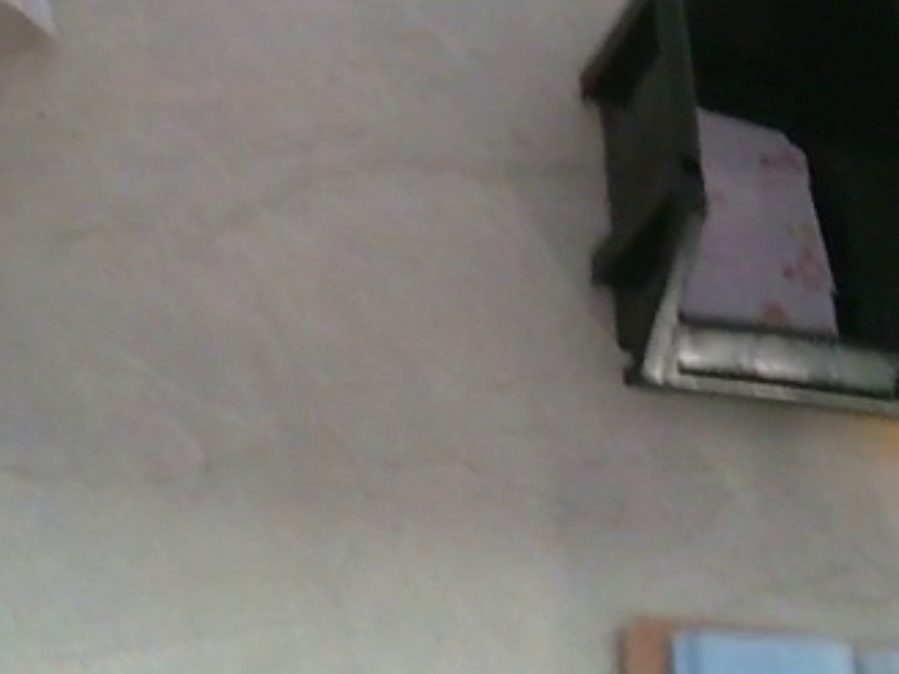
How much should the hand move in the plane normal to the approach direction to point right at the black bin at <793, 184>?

right 13.7cm, down 11.3cm

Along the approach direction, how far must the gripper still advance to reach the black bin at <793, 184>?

about 35.5cm

